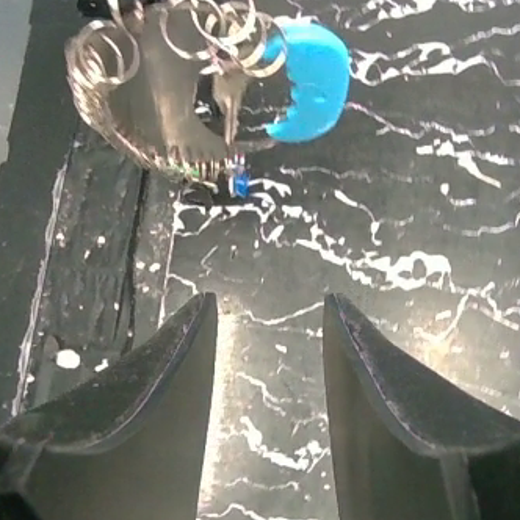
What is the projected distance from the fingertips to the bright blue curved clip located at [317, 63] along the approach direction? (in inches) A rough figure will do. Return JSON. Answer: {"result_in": 5}
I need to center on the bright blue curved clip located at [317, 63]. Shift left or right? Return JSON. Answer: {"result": "right"}
